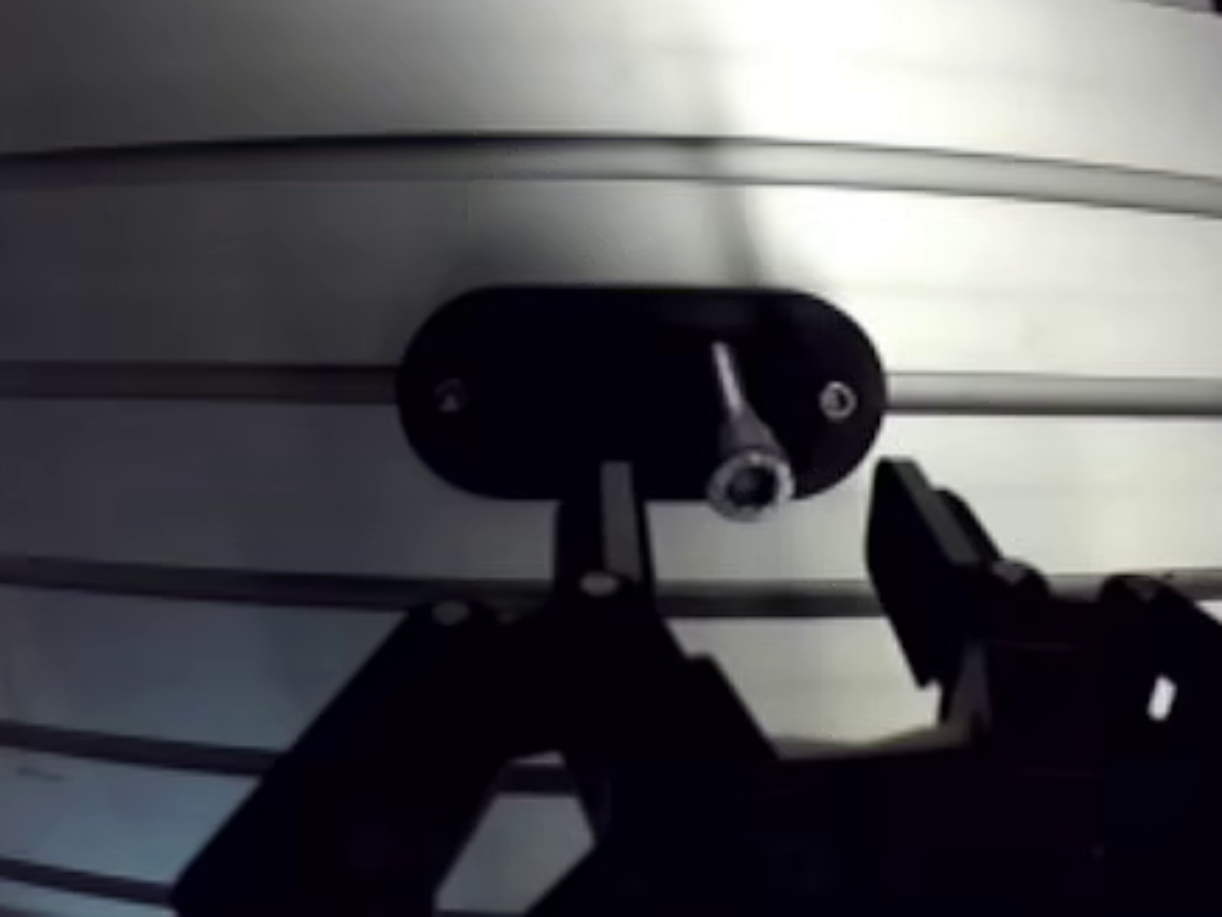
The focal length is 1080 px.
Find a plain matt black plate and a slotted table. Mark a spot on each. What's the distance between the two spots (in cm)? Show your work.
Plain matt black plate: pixel (508, 396), depth ≈ 22.1 cm
Slotted table: pixel (231, 228), depth ≈ 22.8 cm
Gap across the image ≈ 7.3 cm
Depth gap = 22.8 - 22.1 = 0.7 cm
Straight-line distance = sqrt(gap across the image^2 + depth gap^2) = sqrt(7.3^2 + 0.7^2) = 7.3 cm
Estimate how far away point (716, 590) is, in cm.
25.0
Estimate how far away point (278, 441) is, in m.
0.24
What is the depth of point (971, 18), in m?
0.22
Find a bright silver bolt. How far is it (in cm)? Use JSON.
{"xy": [741, 452], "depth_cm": 19.1}
